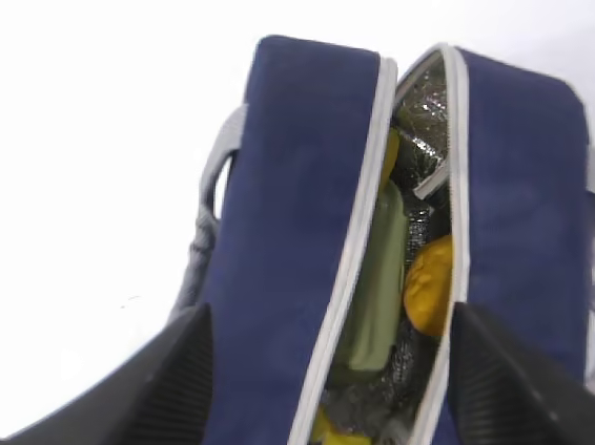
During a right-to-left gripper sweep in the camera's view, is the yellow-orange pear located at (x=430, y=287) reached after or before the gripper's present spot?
before
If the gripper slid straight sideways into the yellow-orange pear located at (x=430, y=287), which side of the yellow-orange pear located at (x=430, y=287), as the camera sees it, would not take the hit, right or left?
right
